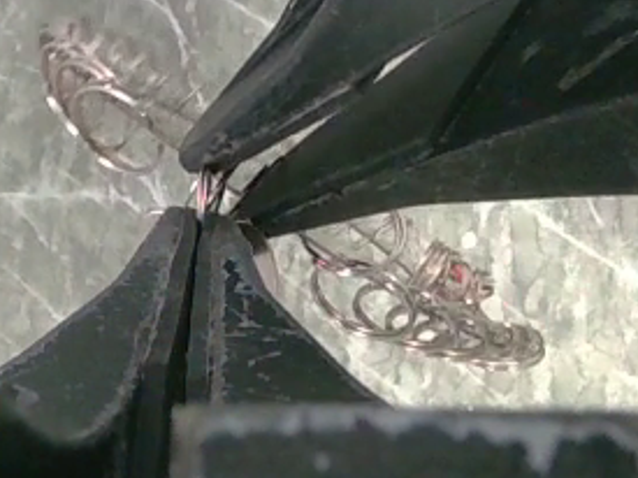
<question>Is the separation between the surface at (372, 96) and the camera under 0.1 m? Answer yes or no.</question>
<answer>No.</answer>
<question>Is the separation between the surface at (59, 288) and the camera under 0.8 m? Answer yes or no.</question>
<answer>Yes.</answer>
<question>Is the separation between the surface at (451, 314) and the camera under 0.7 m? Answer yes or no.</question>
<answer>Yes.</answer>
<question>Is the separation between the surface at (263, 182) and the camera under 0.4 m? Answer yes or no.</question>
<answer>Yes.</answer>
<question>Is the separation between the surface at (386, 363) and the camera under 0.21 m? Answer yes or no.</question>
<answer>No.</answer>
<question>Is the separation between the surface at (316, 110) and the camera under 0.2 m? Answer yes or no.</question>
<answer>Yes.</answer>
